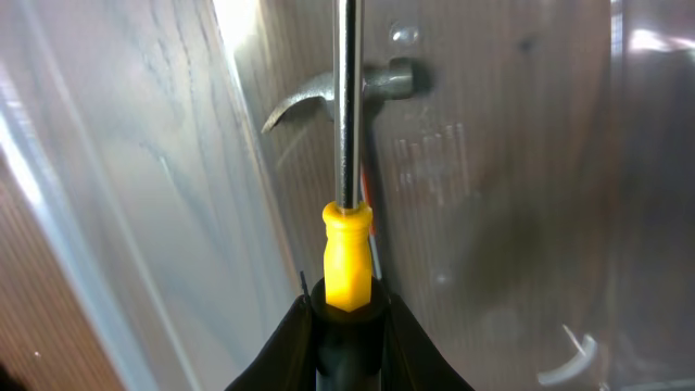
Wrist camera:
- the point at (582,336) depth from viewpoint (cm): 18.8
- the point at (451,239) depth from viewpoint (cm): 17.8
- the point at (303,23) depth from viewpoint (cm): 15.3
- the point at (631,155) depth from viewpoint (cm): 15.5
